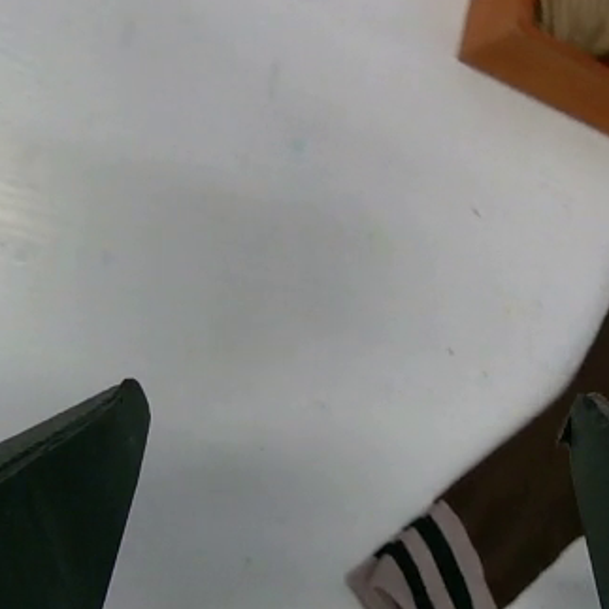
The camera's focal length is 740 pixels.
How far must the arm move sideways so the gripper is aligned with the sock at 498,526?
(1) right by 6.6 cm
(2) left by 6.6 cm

1

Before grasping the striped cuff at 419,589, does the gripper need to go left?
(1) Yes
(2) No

2

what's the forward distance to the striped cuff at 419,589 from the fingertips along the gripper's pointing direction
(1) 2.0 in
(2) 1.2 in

1

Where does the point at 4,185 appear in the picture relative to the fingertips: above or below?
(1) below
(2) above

2

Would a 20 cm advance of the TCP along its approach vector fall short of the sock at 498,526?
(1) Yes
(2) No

2

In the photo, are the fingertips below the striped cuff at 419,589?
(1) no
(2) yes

1

